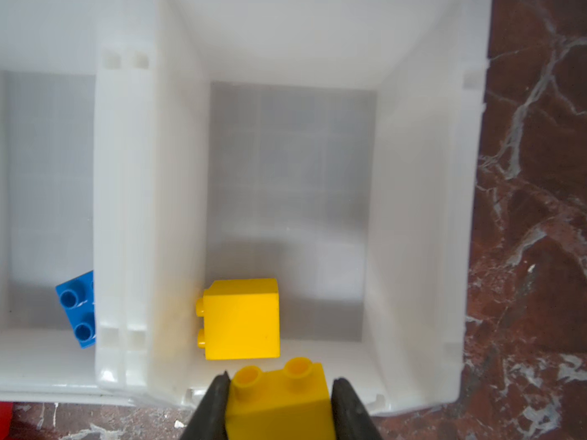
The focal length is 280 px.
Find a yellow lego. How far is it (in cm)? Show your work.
Location: (239, 305)
Endpoints: (204, 320), (278, 318)
Size in the image = √((278 - 204)² + (320 - 318)²) = 74 px
Actual size ≈ 3.7 cm
Distance = focal length × actual size / size in the image = 280 × 3.7 / 74 = 14.0 cm
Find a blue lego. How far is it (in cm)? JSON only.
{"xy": [75, 292], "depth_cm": 13.3}
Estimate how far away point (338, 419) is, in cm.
7.9
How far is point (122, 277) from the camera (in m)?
0.097
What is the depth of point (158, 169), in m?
0.097
